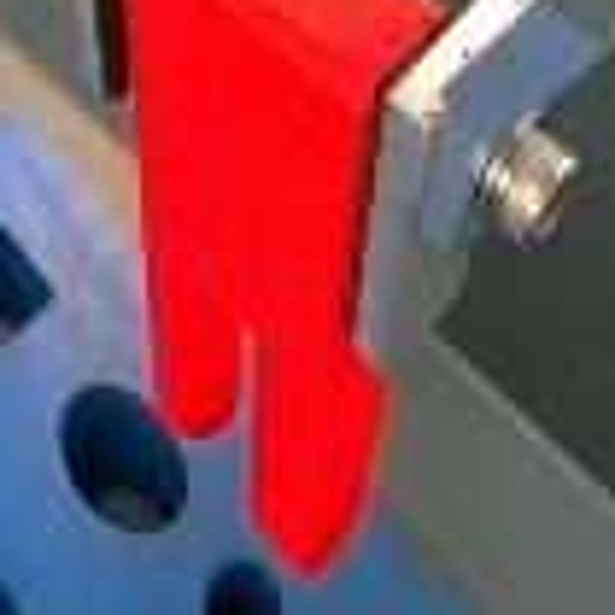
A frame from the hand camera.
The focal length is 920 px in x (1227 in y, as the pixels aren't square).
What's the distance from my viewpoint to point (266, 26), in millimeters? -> Approximately 123 millimeters.
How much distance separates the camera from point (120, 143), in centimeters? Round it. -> Approximately 40 centimeters.
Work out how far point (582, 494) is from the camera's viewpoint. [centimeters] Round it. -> Approximately 35 centimeters.
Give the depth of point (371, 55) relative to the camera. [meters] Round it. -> Approximately 0.12 meters.
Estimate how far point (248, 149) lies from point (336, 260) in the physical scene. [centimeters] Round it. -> Approximately 2 centimeters.
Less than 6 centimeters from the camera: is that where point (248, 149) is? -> Nope.
